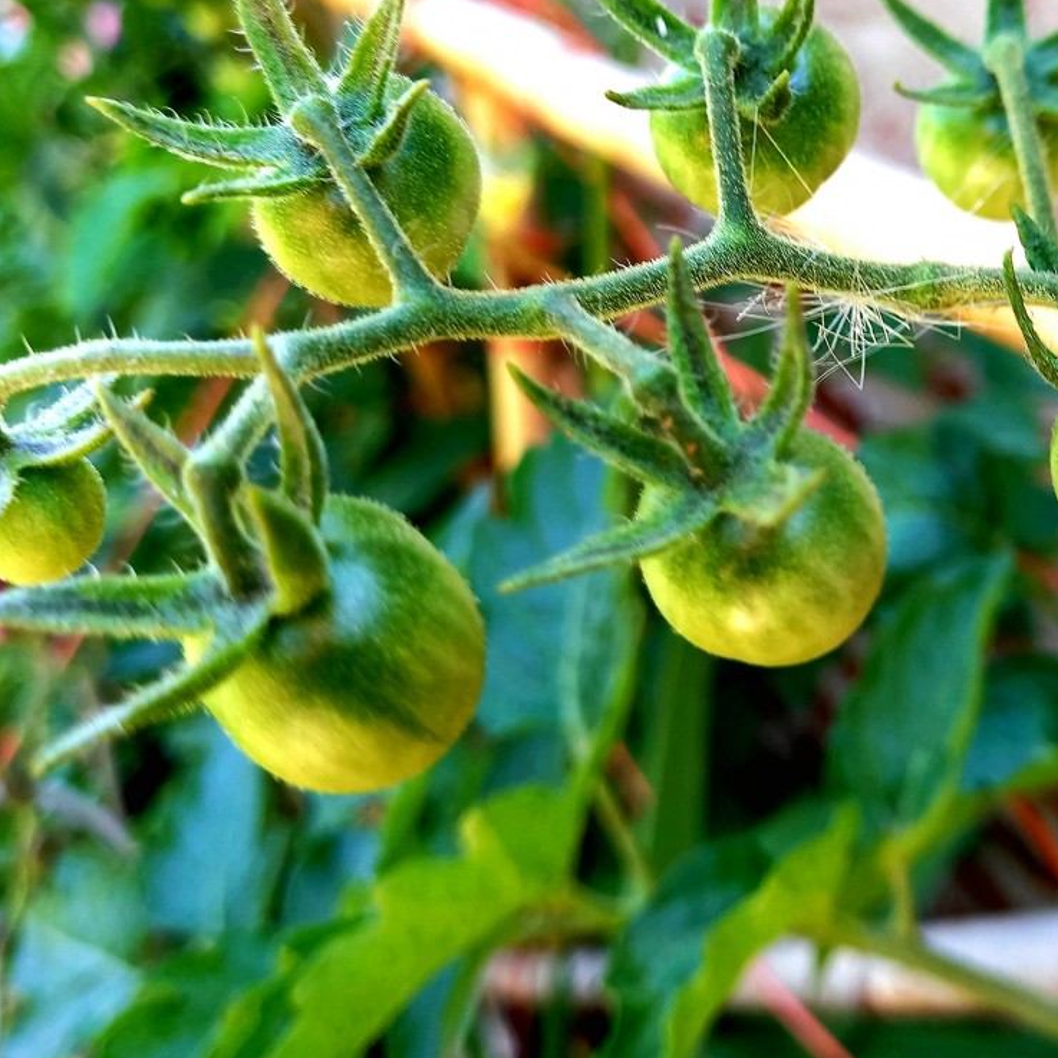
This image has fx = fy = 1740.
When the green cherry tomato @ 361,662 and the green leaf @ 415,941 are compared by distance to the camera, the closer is the green cherry tomato.
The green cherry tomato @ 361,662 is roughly 2cm across.
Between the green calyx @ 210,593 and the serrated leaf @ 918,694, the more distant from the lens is the serrated leaf.
